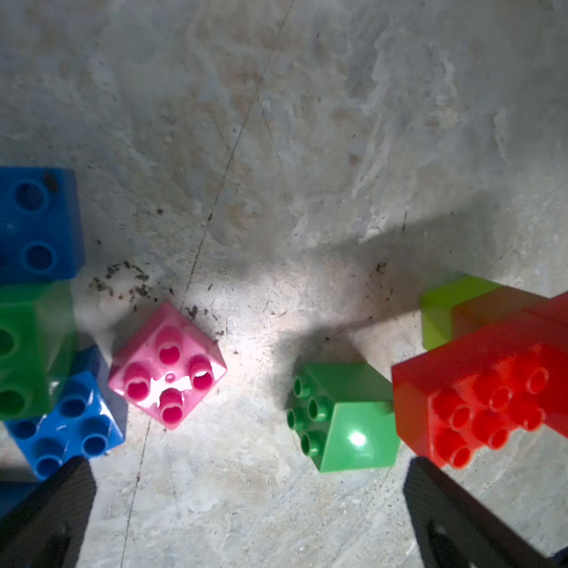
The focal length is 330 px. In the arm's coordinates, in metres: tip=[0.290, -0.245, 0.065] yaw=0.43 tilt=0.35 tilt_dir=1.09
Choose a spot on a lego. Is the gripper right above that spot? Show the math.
Lego: at (168, 366)
Spot straight below the gripper: (221, 386)
Gap right in the image: about -0.021 m
Gap up in the image: about 0.015 m
Image right, in the arm's axes = (cos(yaw), sin(yaw)) = (cos(0.43), sin(0.43)) = (0.909, 0.417)
Image up, in the arm's axes = (-sin(yaw), cos(yaw)) = (-0.417, 0.909)
Move = gap right * image right + gap up * image up = -0.021 * (0.909, 0.417) + 0.015 * (-0.417, 0.909) = (-0.025, 0.005) m
Goal = tip + move = (0.290, -0.245) + (-0.025, 0.005) = (0.265, -0.240) m
Length of the move = sqrt((-0.025)^2 + 0.005^2) = 0.025 m
Lined up (within 0.02 m)? 0.025 >= 0.02, so no
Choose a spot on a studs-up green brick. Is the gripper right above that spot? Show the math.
Studs-up green brick: at (341, 415)
Spot straight below the gripper: (221, 386)
Gap right in the image: about 0.047 m
Gap up in the image: about -0.013 m
Image right, in the arm's axes = (cos(yaw), sin(yaw)) = (cos(0.43), sin(0.43)) = (0.909, 0.417)
Image up, in the arm's axes = (-sin(yaw), cos(yaw)) = (-0.417, 0.909)
Move = gap right * image right + gap up * image up = 0.047 * (0.909, 0.417) + (-0.013) * (-0.417, 0.909) = (0.048, 0.008) m
Goal = tip + move = (0.290, -0.245) + (0.048, 0.008) = (0.338, -0.237) m
Length of the move = sqrt(0.048^2 + 0.008^2) = 0.049 m
Lined up (within 0.02 m)? 0.049 >= 0.02, so no
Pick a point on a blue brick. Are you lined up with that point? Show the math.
Blue brick: at (11, 208)
Spot straight below the gripper: (221, 386)
Gap right in the image: about -0.061 m
Gap up in the image: about 0.068 m
Image right, in the arm's axes = (cos(yaw), sin(yaw)) = (cos(0.43), sin(0.43)) = (0.909, 0.417)
Image up, in the arm's axes = (-sin(yaw), cos(yaw)) = (-0.417, 0.909)
Move = gap right * image right + gap up * image up = -0.061 * (0.909, 0.417) + 0.068 * (-0.417, 0.909) = (-0.084, 0.036) m
Goal = tip + move = (0.290, -0.245) + (-0.084, 0.036) = (0.206, -0.209) m
Length of the move = sqrt((-0.084)^2 + 0.036^2) = 0.091 m
Lined up (within 0.02 m)? 0.091 >= 0.02, so no
